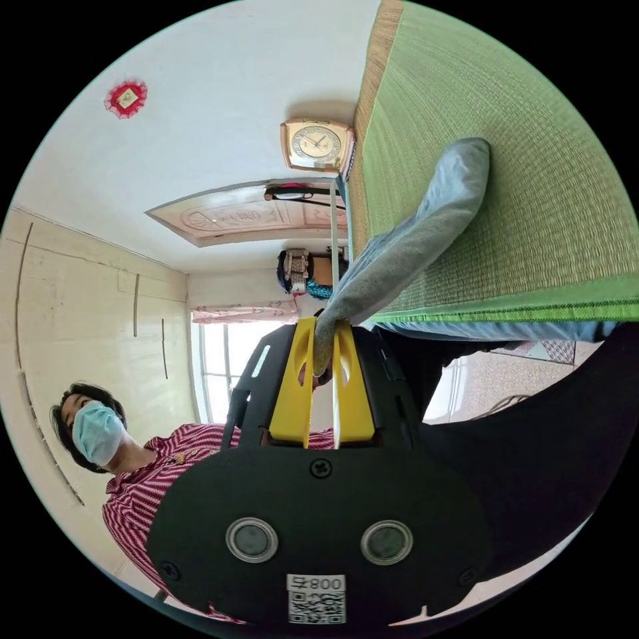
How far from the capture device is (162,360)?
2982 mm

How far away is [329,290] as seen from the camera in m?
3.009

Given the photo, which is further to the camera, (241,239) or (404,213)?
(241,239)

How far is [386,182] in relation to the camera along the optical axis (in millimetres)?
529

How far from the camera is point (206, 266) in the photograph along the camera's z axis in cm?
331.0

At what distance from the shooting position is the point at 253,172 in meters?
1.161

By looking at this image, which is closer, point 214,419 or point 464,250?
point 464,250

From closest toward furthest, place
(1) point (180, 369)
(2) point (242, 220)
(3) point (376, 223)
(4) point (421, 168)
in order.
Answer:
1. (4) point (421, 168)
2. (3) point (376, 223)
3. (2) point (242, 220)
4. (1) point (180, 369)

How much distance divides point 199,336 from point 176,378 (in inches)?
45.34

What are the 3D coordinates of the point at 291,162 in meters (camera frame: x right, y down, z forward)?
(-0.222, -1.156, 1.028)

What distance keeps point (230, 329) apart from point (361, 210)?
3.920 meters

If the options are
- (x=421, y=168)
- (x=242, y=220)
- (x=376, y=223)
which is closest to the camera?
(x=421, y=168)

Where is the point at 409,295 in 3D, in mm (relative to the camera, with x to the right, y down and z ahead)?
(213, -72, 428)

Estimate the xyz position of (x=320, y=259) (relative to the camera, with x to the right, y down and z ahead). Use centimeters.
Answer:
(-4.1, -104.8, 294.5)

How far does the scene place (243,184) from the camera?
50.76 inches

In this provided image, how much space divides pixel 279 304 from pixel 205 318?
1769mm

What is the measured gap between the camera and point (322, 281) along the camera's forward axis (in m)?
2.944

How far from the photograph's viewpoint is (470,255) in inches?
8.89

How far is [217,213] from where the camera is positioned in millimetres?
1733

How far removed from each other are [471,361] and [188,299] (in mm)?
4980

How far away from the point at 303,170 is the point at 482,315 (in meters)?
1.503

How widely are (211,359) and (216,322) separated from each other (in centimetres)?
103.3
